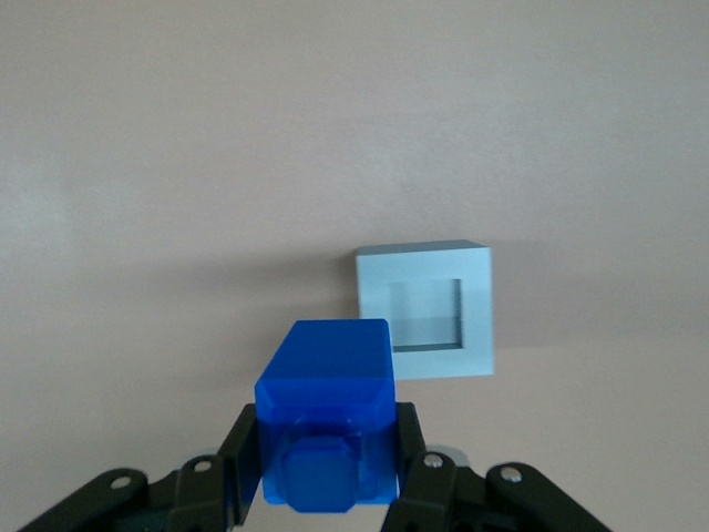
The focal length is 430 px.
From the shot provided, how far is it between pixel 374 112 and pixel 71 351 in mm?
344

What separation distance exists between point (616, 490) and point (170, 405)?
16.60 inches

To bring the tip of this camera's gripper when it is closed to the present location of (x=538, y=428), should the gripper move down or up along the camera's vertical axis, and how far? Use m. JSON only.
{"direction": "down", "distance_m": 0.094}

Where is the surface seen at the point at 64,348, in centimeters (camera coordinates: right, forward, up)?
(-26.8, 38.4, -7.4)

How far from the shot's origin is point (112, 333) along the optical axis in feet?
1.252

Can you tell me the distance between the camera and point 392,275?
29.3 centimetres

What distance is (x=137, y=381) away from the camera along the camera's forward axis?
387mm

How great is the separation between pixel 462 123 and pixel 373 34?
101 mm

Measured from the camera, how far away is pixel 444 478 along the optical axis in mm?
98

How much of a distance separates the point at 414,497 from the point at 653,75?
397mm

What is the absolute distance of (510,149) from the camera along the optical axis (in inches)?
13.93

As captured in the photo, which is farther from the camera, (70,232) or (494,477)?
(70,232)

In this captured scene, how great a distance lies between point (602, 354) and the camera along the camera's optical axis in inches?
14.83

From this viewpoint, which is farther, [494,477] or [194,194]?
[194,194]

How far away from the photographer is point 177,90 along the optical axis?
352 mm

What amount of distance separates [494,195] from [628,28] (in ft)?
0.550

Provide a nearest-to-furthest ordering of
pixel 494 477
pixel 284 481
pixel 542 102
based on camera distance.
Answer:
pixel 494 477, pixel 284 481, pixel 542 102

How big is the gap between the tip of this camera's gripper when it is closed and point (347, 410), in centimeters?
2.0

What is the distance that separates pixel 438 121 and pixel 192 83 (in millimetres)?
206

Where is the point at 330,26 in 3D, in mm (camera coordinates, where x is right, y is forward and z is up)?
(-23, 343, 195)

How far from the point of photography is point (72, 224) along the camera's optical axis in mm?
369

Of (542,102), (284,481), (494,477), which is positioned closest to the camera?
(494,477)

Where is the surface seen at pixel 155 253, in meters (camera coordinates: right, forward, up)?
(-0.178, 0.371, 0.012)

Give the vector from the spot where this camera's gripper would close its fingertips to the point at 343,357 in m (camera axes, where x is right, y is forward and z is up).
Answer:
(0.004, 0.006, 0.019)

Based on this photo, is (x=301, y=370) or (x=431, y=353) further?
(x=431, y=353)

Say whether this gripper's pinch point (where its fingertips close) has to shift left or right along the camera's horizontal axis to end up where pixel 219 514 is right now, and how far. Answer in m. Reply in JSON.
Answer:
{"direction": "left", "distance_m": 0.020}

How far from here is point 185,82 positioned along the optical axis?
35.1 centimetres
